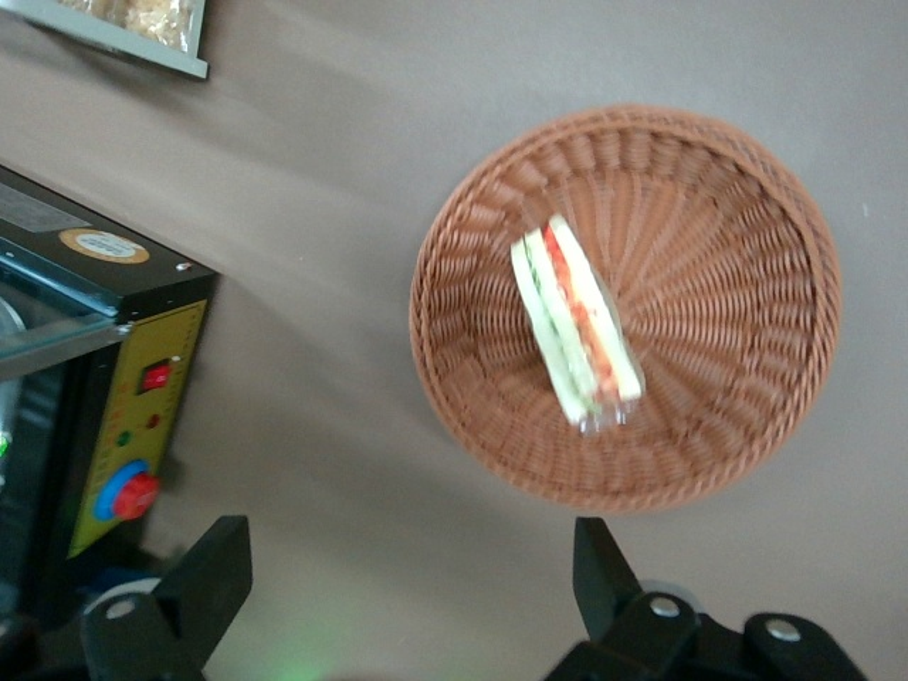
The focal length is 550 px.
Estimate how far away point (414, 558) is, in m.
0.54
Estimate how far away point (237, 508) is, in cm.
55.5
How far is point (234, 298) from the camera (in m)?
0.49
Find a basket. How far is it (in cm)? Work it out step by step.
Pixel: (707, 240)
Endpoints: (478, 457), (776, 159)
Apparent size = √((776 - 478)² + (457 - 159)²) = 421 px
True size ≈ 28.8 cm
Depth = focal length × true size / apparent size = 550 × 28.8 / 421 = 37.6 cm
